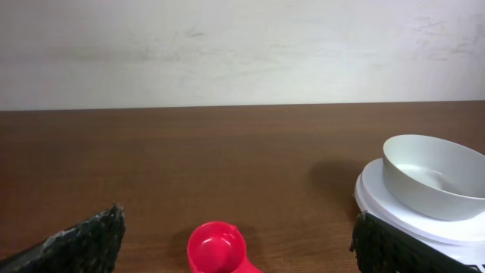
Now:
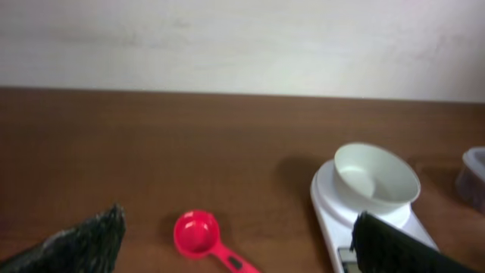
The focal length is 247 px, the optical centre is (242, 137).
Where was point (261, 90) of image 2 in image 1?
[281, 100]
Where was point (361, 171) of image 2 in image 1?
[416, 169]
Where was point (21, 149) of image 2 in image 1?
[27, 167]
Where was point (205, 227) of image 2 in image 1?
[227, 242]
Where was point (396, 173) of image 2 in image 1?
[466, 166]
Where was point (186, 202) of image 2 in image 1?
[204, 216]
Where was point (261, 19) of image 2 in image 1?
[276, 24]
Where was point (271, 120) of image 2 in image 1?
[296, 128]
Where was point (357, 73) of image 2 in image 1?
[385, 75]
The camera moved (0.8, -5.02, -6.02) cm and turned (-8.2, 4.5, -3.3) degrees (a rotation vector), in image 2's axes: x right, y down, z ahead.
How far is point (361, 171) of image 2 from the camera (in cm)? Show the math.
In image 1: (416, 169)
Lens distortion: small
Without the rotation = (416, 169) rotated by (8.2, -4.5, 3.3) degrees = (386, 142)
Shift in y = 142 - 171 = -29 px
Pixels from centre = 142 - 137 = 5 px
Depth = (focal length × move down - pixels from centre × move ahead) / shift = (247 × (-5.02) - 5 × (-6.02)) / (-29) = (-1239.94 - (-30.1)) / (-29) = -1209.84 / (-29) = 41.7 cm
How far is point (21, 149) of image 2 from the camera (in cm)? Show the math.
In image 1: (27, 167)
Lens distortion: small
Without the rotation = (27, 167) rotated by (8.2, -4.5, 3.3) degrees = (-9, 119)
Shift in x = -9 - 21 = -30 px
Pixels from centre = -9 - 242 = -251 px
Depth = (focal length × move right - pixels from centre × move ahead) / shift = (247 × 0.8 - (-251) × (-6.02)) / (-30) = (197.6 - 1511.02) / (-30) = -1313.42 / (-30) = 43.8 cm
